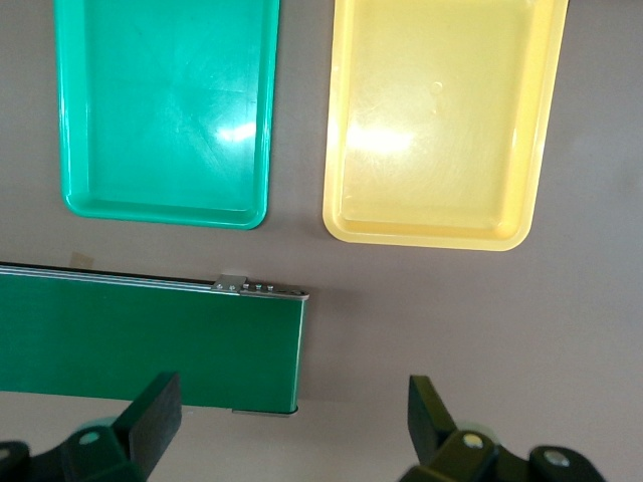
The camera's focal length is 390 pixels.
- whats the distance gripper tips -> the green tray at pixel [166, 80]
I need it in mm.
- 445 millimetres.
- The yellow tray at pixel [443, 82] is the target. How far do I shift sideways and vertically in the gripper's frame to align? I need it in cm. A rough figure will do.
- 16 centimetres right, then 22 centimetres up.
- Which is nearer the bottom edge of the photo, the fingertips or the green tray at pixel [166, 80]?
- The fingertips.
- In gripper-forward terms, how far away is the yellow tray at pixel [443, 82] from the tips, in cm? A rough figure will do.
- 34 centimetres.
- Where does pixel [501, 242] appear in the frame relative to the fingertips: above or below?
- Above.
